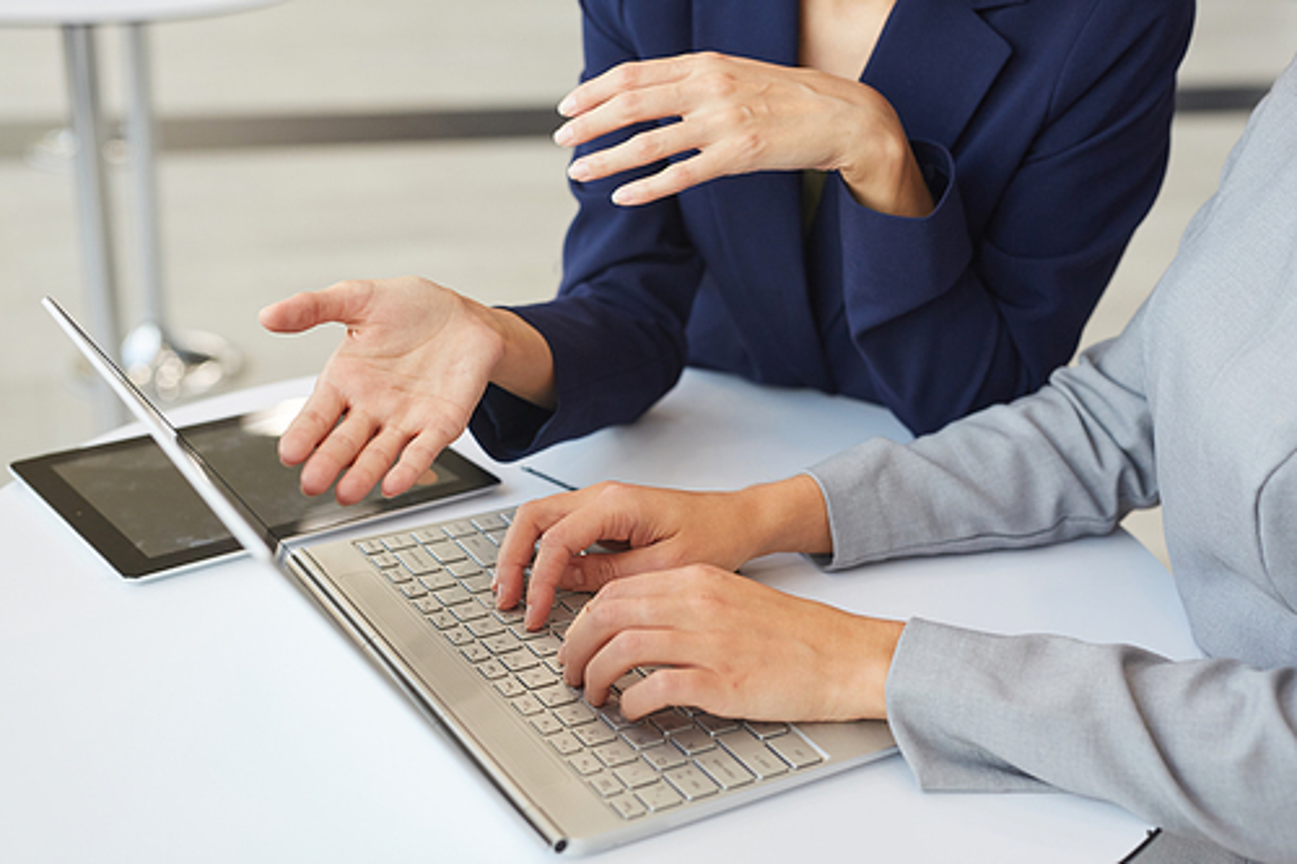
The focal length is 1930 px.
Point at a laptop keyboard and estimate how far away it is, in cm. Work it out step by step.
Position in the image: (559, 707)
Endpoints: (361, 540), (730, 790)
Span in pixels = √((730 - 361)² + (790 - 540)²) = 446 px
Actual span ≈ 20.3 cm
Depth = focal length · actual span / span in pixels = 1930 · 20.3 / 446 = 87.8 cm
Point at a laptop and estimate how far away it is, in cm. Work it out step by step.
Position in the image: (517, 673)
Endpoints: (50, 307), (735, 805)
Span in pixels = √((735 - 50)² + (805 - 307)²) = 847 px
Actual span ≈ 38.6 cm
Depth = focal length · actual span / span in pixels = 1930 · 38.6 / 847 = 88.0 cm
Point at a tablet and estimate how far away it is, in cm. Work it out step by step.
Position in the image: (182, 525)
Endpoints: (37, 494), (494, 478)
Span in pixels = √((494 - 37)² + (494 - 478)²) = 457 px
Actual span ≈ 25.2 cm
Depth = focal length · actual span / span in pixels = 1930 · 25.2 / 457 = 106.4 cm
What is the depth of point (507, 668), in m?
0.911
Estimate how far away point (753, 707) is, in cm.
88.0
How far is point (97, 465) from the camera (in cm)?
109.4
